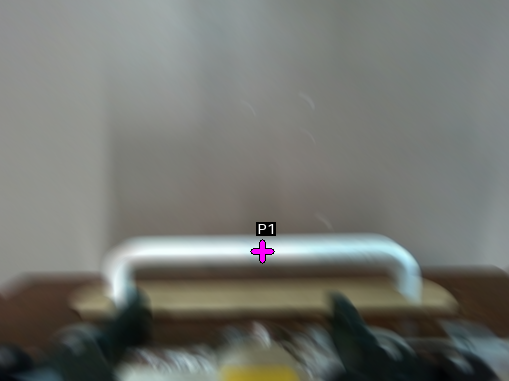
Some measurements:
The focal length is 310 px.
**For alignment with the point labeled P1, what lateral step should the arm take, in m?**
Right: 0.014 m.

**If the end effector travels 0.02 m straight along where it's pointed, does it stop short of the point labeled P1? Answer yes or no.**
Yes.

